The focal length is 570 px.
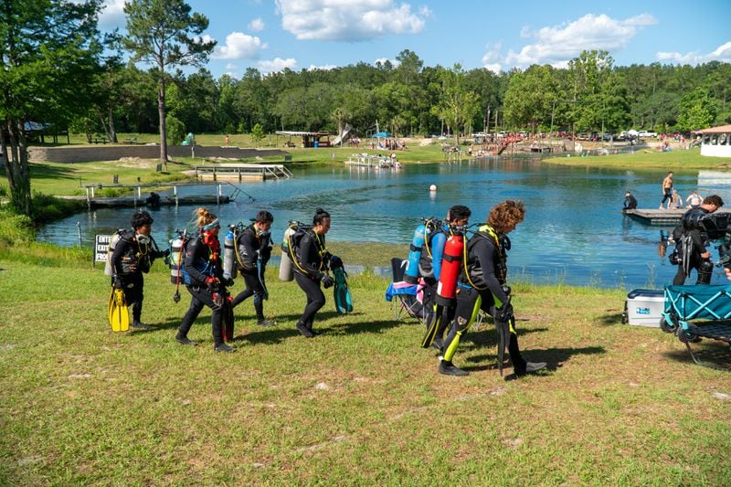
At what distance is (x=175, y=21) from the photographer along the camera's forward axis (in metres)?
61.7

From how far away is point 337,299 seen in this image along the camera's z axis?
35.3ft

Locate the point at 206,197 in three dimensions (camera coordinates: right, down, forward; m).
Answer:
(-12.49, -3.58, 44.94)

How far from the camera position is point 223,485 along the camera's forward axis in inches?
214

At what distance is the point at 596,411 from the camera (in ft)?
22.2

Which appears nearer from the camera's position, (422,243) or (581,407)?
(581,407)

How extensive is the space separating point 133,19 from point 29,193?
3548 centimetres

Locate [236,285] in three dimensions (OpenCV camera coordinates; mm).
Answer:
(-3722, 1210, 16516)

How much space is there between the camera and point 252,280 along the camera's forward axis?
10.4m

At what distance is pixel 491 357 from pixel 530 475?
341 cm

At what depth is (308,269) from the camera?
9484 mm

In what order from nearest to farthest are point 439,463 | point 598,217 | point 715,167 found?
point 439,463
point 598,217
point 715,167

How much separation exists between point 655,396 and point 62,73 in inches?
1281

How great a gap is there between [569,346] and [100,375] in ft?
23.6

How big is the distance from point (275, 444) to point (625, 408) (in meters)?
4.12

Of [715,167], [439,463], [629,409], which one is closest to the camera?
[439,463]

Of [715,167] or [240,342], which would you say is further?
[715,167]

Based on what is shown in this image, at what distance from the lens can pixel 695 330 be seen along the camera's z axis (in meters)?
7.79

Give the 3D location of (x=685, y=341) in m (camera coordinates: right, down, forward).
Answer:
(4.32, 1.32, 7.74)

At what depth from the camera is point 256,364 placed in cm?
860

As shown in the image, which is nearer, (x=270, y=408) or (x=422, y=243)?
(x=270, y=408)

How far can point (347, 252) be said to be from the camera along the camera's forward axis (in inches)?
1039

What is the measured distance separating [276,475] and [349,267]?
1738 cm
